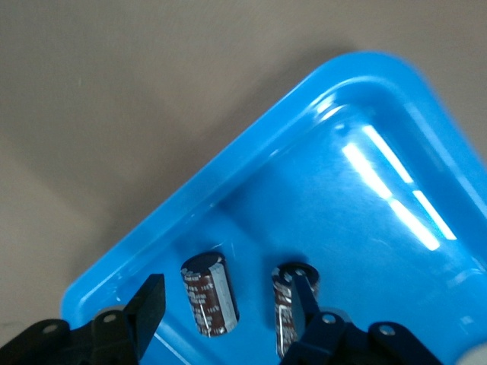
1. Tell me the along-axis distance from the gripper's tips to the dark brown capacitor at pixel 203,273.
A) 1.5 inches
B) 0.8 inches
B)
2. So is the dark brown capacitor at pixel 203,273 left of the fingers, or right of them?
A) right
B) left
B)
